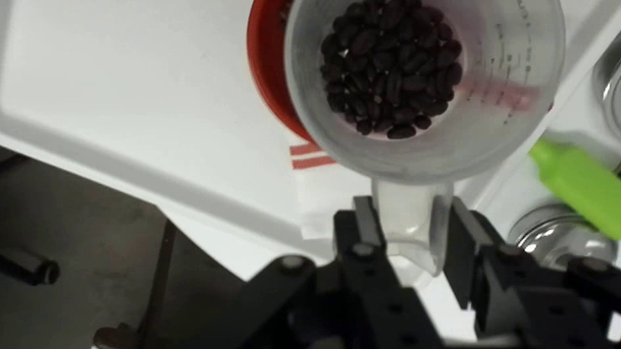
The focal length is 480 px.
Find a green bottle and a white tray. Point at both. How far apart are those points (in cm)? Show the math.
Green bottle: pixel (576, 178), depth: about 37.8 cm
White tray: pixel (106, 88), depth: about 41.6 cm
Offset in the image plane: about 39.2 cm
Depth offset = 41.6 - 37.8 = 3.8 cm
Total distance = sqrt(offset in the image plane^2 + depth offset^2) = sqrt(39.2^2 + 3.8^2) = 39.4 cm
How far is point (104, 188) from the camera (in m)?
1.416
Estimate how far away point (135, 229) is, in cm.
148.0
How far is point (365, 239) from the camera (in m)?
0.138
